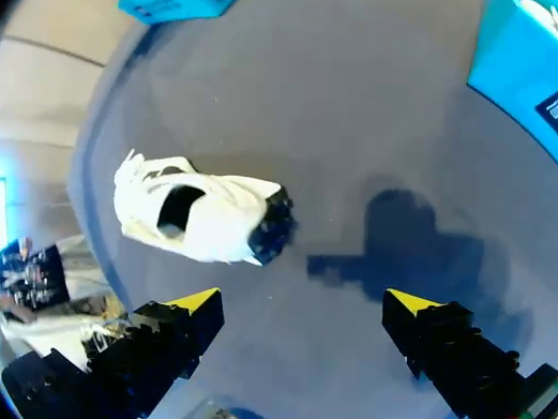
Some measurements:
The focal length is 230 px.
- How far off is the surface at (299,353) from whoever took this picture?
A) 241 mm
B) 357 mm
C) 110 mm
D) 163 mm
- A) 241 mm
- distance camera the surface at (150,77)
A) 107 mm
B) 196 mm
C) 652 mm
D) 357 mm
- D) 357 mm
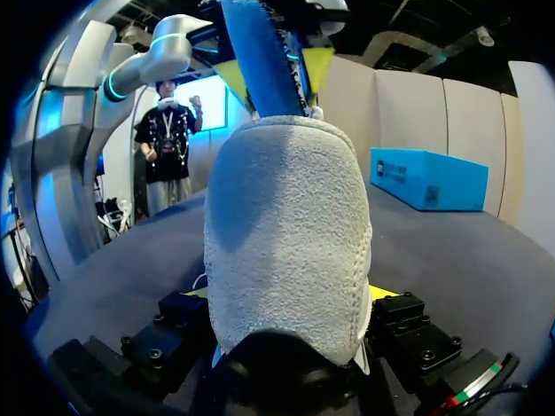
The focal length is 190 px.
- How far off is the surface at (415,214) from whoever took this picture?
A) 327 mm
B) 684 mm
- A) 327 mm
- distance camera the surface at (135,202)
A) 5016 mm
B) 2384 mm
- B) 2384 mm
